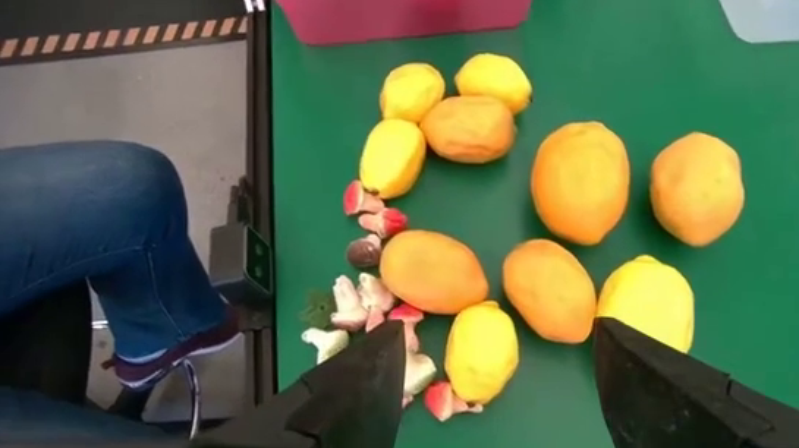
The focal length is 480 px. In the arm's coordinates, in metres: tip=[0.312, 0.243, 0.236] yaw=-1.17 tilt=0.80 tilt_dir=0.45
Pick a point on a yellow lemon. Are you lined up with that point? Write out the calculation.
Yellow lemon: pixel (647, 297)
Going straight down, the gripper lands at: (491, 438)
Gap right in the picture ≈ 0.108 m
Gap up in the picture ≈ 0.085 m
Picture right, in the arm's axes = (cos(yaw), sin(yaw)) = (cos(-1.17), sin(-1.17)) = (0.390, -0.921)
Picture up, in the arm's axes = (-sin(yaw), cos(yaw)) = (0.921, 0.390)
Move = gap right * picture right + gap up * picture up = 0.108 * (0.390, -0.921) + 0.085 * (0.921, 0.390) = (0.120, -0.066) m
New position = tip + move = (0.312, 0.243) + (0.120, -0.066) = (0.432, 0.177) m
Length of the move = sqrt(0.120^2 + (-0.066)^2) = 0.137 m
Lined up (within 0.02 m)? 0.137 >= 0.02, so no
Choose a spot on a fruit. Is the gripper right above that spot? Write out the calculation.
Fruit: pixel (582, 163)
Going straight down, the gripper lands at: (491, 438)
Gap right in the picture ≈ 0.073 m
Gap up in the picture ≈ 0.186 m
Picture right, in the arm's axes = (cos(yaw), sin(yaw)) = (cos(-1.17), sin(-1.17)) = (0.390, -0.921)
Picture up, in the arm's axes = (-sin(yaw), cos(yaw)) = (0.921, 0.390)
Move = gap right * picture right + gap up * picture up = 0.073 * (0.390, -0.921) + 0.186 * (0.921, 0.390) = (0.200, 0.005) m
New position = tip + move = (0.312, 0.243) + (0.200, 0.005) = (0.512, 0.248) m
Length of the move = sqrt(0.200^2 + 0.005^2) = 0.200 m
Lined up (within 0.02 m)? 0.200 >= 0.02, so no
